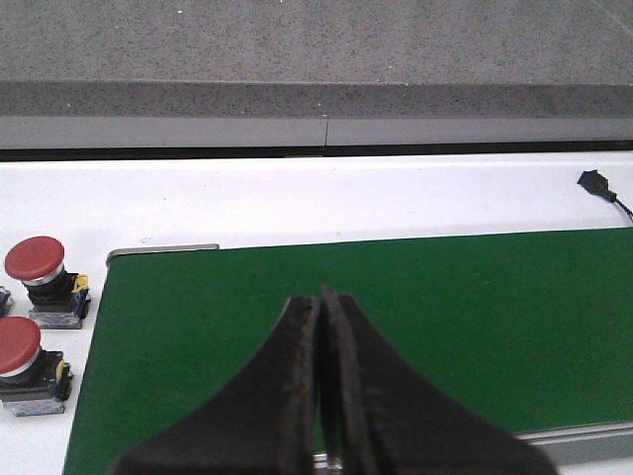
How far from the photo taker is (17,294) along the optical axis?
0.399m

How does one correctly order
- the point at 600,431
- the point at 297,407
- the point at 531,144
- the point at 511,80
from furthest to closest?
1. the point at 531,144
2. the point at 511,80
3. the point at 600,431
4. the point at 297,407

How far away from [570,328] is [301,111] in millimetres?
312

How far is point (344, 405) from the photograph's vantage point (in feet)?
0.249

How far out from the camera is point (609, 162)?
22.27 inches

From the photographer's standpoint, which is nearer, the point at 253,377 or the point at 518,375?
the point at 253,377

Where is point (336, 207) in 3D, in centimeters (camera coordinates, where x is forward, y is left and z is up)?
(49.3, -2.0, 0.8)

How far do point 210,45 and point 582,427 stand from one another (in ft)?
1.526

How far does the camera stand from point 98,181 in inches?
19.61

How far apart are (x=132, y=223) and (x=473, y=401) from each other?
13.16 inches

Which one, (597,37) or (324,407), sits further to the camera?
(597,37)

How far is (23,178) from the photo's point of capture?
1.621 feet

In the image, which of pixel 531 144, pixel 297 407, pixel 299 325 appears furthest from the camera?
pixel 531 144

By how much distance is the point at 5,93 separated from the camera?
457 mm

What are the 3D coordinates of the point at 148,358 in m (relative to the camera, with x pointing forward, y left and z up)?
(0.299, 0.103, -0.088)

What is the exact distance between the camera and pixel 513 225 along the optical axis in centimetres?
48.8

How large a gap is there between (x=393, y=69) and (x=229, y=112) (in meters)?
0.173

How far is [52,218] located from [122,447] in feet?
0.895

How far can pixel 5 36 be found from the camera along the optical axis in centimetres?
50.2

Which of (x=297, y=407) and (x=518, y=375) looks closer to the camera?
(x=297, y=407)

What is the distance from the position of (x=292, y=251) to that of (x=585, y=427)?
8.39 inches

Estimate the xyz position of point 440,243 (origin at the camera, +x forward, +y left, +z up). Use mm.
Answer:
(374, -95, -22)

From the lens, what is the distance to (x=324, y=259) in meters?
0.358
